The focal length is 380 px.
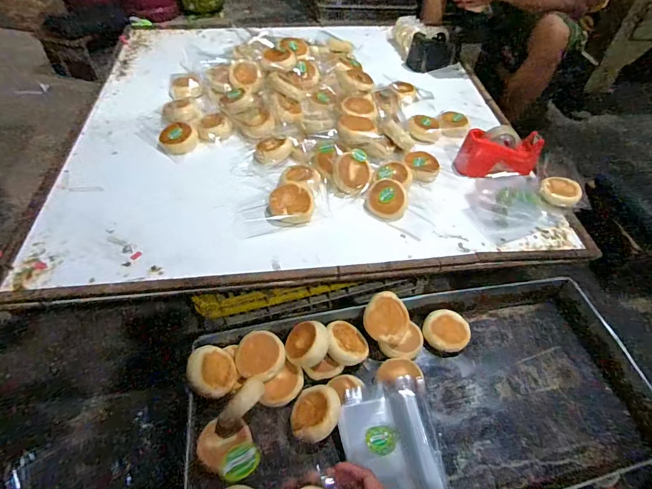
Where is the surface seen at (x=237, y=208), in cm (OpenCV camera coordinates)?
(-20.0, -8.0, 87.5)

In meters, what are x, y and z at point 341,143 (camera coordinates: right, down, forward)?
(0.038, -0.244, 0.920)

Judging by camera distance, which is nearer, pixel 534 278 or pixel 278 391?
pixel 278 391

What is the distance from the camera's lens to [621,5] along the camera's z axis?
56.57 inches

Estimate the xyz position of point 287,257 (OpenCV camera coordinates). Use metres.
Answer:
(-0.077, 0.026, 0.777)

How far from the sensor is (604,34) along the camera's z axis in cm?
151.2

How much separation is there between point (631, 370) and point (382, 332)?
49.7 centimetres

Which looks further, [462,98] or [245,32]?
[245,32]

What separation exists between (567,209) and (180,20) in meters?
2.423

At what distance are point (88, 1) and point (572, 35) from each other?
2302 millimetres

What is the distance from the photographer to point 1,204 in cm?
137.7

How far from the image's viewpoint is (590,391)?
732 millimetres

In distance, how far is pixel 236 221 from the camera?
852 millimetres

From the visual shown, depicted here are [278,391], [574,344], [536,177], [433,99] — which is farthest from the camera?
[433,99]

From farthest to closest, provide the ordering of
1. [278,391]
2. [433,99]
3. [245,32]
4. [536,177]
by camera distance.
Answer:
1. [245,32]
2. [433,99]
3. [536,177]
4. [278,391]

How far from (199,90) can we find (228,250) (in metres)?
0.622

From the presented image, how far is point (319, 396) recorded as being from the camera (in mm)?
675

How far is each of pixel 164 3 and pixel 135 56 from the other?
1.207 m

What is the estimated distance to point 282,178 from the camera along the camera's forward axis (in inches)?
35.50

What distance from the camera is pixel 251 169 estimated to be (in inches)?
37.73

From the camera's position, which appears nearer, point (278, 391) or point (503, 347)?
point (278, 391)

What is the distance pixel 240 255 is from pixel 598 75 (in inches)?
69.95

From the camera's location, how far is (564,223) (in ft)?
2.907
